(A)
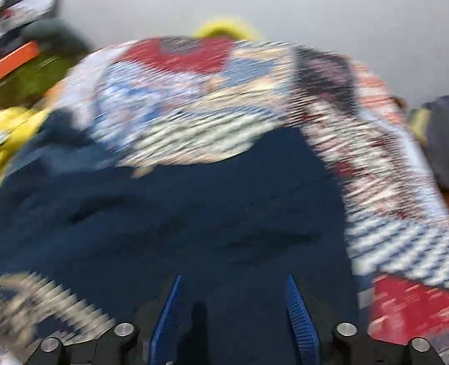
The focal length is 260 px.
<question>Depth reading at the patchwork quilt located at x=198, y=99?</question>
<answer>17.8 in.</answer>
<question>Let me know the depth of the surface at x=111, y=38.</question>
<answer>49.6 in.</answer>
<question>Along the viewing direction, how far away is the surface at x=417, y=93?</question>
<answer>40.1 in.</answer>
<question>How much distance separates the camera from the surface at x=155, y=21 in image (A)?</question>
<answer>45.4 in.</answer>
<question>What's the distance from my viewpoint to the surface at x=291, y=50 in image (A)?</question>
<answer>20.2 in.</answer>
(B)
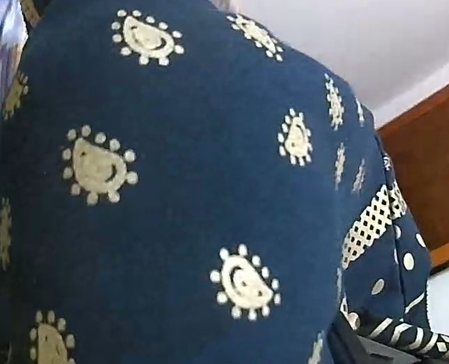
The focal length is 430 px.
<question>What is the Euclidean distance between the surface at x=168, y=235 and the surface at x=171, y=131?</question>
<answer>0.8 in.</answer>
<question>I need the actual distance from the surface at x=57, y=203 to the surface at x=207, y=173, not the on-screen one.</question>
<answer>1.1 in.</answer>
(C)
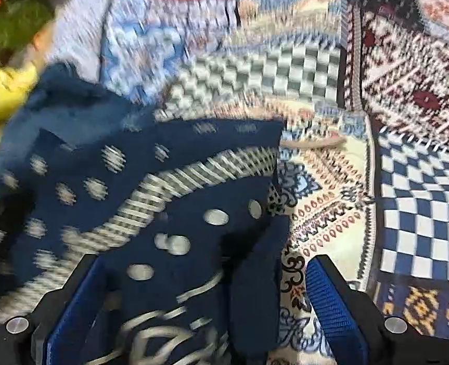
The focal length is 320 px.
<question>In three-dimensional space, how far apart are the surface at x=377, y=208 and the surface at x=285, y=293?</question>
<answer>3.4 in.</answer>
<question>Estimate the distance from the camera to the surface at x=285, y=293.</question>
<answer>7.4 in.</answer>
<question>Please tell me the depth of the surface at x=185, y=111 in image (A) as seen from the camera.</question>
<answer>16.7 in.</answer>
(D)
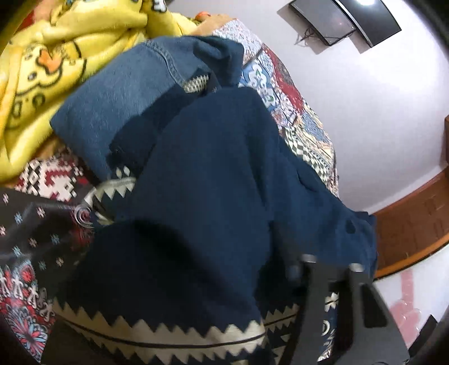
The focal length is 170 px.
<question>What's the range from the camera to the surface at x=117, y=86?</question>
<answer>4.1 in.</answer>
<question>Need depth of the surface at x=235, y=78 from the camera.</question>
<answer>9.6 in.</answer>
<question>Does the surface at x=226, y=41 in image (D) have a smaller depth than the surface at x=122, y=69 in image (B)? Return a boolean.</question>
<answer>False</answer>
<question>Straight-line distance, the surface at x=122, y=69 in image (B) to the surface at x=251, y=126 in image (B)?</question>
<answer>1.1 in.</answer>
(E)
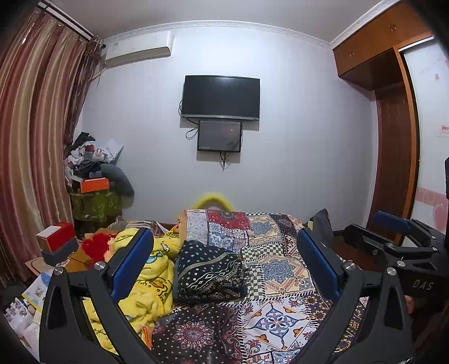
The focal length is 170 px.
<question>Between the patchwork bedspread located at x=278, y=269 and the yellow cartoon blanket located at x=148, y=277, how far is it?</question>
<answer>17.4 in.</answer>
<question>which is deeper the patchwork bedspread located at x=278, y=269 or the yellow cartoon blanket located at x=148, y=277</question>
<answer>The patchwork bedspread.</answer>
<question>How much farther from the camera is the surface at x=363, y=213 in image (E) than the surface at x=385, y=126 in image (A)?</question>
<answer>53.9 in.</answer>
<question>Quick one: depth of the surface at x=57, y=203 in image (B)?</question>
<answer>3.0 in.</answer>
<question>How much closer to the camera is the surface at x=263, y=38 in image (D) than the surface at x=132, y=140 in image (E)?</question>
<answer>27.7 in.</answer>
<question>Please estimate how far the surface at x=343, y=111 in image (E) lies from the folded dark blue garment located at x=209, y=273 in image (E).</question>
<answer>83.3 in.</answer>
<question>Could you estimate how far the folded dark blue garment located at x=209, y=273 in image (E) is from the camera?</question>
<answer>16.7 in.</answer>
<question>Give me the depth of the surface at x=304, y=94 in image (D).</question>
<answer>41.8 in.</answer>
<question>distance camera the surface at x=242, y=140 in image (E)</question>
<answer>62.6 in.</answer>
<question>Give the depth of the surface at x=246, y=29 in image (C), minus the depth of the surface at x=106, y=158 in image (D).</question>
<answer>12.3 in.</answer>
